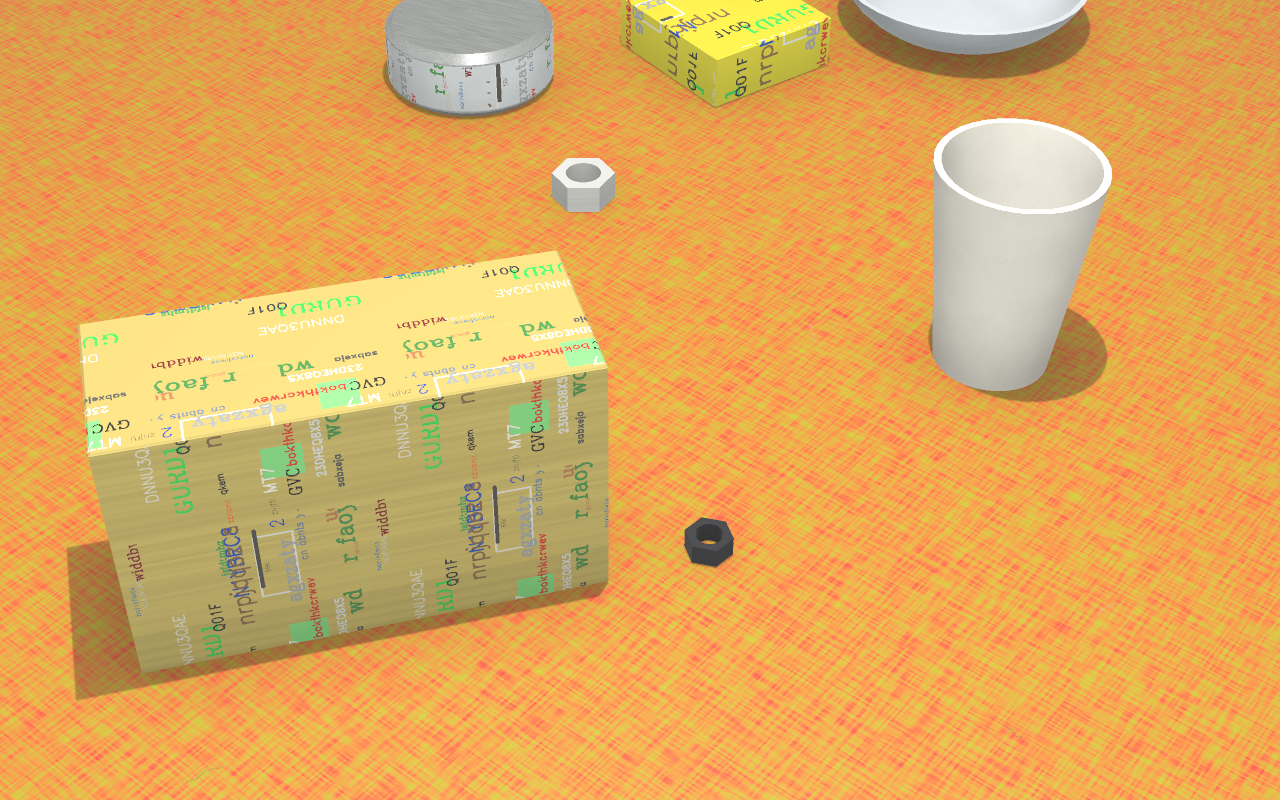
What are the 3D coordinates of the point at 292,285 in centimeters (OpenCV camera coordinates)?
(-15.3, -5.0, 79.5)

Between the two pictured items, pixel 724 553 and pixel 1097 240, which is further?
pixel 1097 240

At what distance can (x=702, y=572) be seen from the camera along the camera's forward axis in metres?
0.663

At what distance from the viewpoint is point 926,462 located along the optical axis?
710 millimetres

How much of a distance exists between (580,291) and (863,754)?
0.901 feet

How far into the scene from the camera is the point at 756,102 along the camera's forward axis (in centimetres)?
91.9

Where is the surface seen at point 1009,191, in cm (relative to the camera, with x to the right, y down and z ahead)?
(15.2, -8.6, 74.3)

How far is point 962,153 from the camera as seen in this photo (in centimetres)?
72.6

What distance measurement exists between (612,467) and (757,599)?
8.8cm

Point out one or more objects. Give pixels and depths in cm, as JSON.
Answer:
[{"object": "can", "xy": [469, 54], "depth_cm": 88.3}, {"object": "cup", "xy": [1008, 250], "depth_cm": 69.0}]

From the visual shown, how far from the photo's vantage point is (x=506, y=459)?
23.87 inches

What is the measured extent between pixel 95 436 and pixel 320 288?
0.323ft

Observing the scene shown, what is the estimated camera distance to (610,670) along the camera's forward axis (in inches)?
24.64

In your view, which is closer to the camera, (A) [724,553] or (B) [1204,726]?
(B) [1204,726]

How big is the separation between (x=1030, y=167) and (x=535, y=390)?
258 millimetres

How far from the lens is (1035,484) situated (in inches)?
27.60

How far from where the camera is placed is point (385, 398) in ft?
1.901

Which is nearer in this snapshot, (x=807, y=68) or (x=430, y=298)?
(x=430, y=298)
